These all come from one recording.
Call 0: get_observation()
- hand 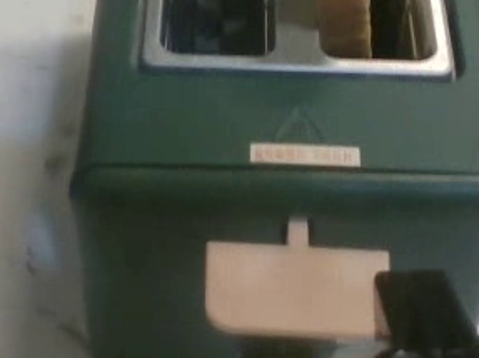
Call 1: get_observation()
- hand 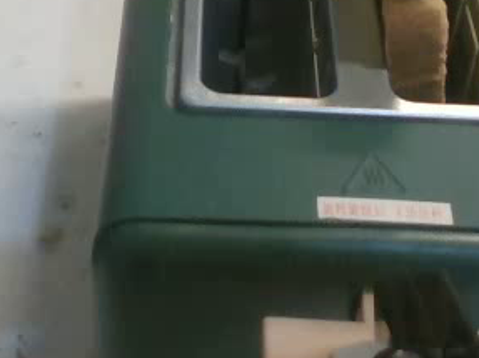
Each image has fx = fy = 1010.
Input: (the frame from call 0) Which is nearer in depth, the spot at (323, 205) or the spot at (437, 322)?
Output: Pretty sure it's the spot at (437, 322).
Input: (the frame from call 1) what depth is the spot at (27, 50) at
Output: It's roughly 19.3 in from the lens.
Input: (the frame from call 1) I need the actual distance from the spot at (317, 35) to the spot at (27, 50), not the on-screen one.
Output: My estimate is 9.5 in.
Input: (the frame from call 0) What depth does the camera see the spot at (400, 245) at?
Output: Roughly 11.5 in.
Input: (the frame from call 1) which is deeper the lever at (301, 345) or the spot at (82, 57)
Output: The spot at (82, 57) is more distant.
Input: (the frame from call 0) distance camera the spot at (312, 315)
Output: Looks like 10.5 in.
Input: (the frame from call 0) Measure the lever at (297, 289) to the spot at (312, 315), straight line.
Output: 0.3 in or so.
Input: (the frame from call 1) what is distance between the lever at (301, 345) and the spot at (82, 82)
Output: About 11.3 in apart.
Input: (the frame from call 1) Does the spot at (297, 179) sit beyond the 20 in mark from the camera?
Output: no
